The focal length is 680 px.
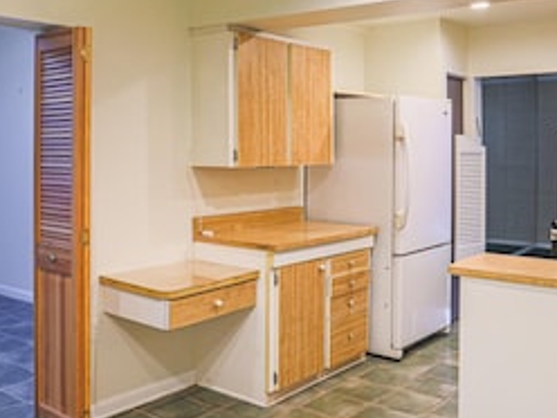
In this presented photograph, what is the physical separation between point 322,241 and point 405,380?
3.41ft

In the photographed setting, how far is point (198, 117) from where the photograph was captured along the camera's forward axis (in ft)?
13.9

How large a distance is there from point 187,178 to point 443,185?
205 cm

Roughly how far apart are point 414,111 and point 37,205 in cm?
263

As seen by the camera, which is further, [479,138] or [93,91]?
[479,138]

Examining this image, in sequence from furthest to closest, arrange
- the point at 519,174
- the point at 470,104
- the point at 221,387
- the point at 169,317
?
the point at 519,174, the point at 470,104, the point at 221,387, the point at 169,317

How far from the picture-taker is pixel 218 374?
14.1 ft

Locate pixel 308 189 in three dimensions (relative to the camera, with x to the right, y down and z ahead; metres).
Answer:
(0.23, -0.16, 5.18)

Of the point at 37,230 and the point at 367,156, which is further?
the point at 367,156

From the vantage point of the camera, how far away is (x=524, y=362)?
3.03 metres

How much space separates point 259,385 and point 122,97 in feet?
6.06

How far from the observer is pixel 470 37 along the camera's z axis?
20.1ft

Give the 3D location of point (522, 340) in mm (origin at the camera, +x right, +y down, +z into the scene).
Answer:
(1061, 560, 3028)

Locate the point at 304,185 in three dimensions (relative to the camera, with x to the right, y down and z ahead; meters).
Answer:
(0.20, -0.19, 5.18)

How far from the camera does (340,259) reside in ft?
14.7

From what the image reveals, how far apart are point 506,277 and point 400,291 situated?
183cm

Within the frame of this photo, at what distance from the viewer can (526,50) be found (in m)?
5.84

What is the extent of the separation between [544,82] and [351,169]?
351 centimetres

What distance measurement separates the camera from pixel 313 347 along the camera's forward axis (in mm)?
4306

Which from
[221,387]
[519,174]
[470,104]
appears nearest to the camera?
[221,387]

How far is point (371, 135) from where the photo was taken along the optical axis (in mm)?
4816

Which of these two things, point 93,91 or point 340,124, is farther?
point 340,124

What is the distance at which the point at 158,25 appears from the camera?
4.00 m
